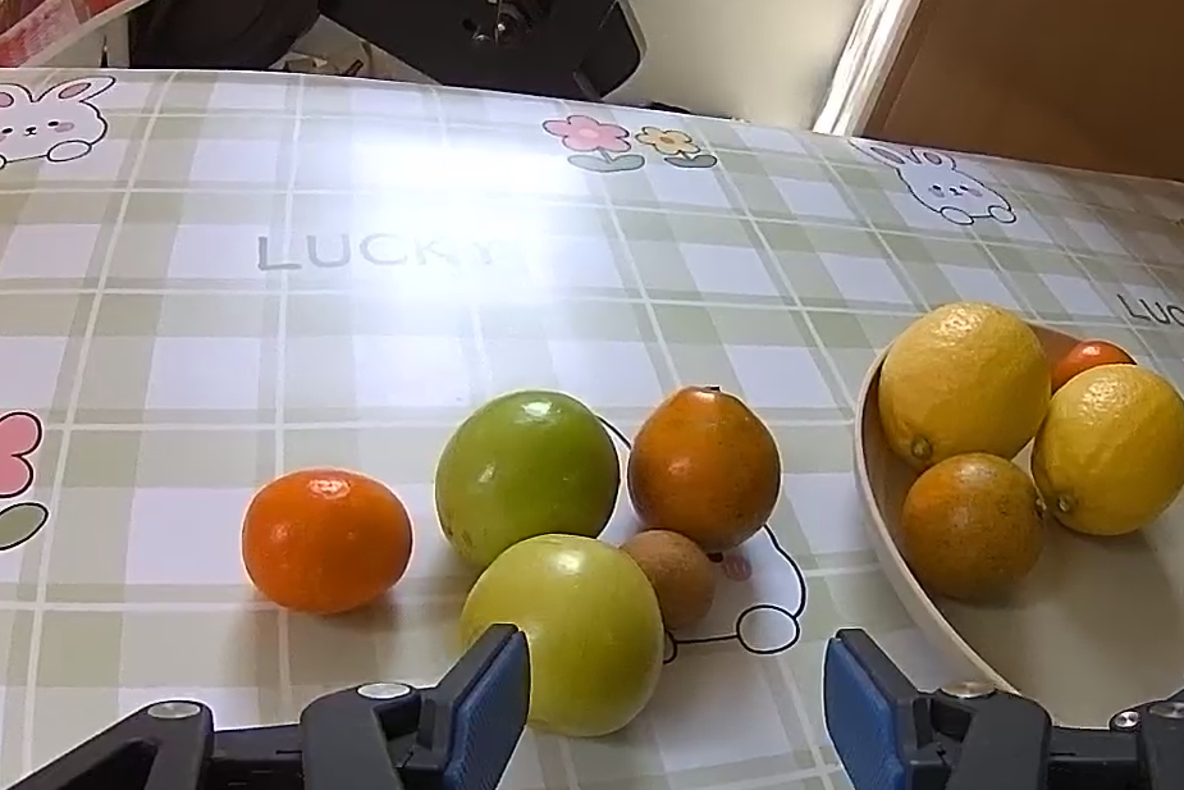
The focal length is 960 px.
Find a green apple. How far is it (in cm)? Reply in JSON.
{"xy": [528, 478], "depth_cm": 22.5}
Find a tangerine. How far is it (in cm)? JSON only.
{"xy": [327, 539], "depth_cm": 20.8}
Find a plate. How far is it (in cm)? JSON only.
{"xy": [1179, 633], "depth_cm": 29.5}
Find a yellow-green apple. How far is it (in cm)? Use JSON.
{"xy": [576, 633], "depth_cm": 19.7}
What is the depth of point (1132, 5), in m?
0.588
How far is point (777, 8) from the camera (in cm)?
120.9
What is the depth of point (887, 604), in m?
0.278
